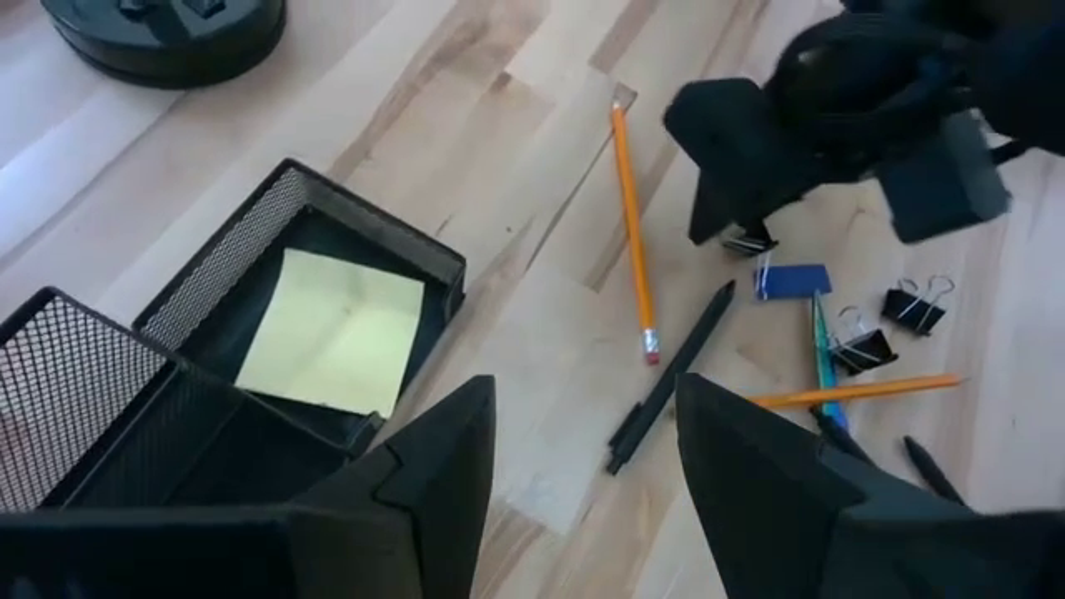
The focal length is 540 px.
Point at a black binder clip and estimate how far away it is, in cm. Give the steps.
Pixel: (911, 310)
Opposite edges: (899, 288), (944, 312)
Size in the image = √((944 − 899)² + (312 − 288)²) = 51 px
Actual size ≈ 3.2 cm
Distance = focal length × actual size ÷ size in the image = 540 × 3.2 ÷ 51 = 33.9 cm
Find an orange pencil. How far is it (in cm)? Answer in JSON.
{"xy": [649, 331], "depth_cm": 31.3}
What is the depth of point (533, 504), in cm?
27.3
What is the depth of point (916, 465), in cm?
31.6
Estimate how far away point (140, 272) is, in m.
0.278
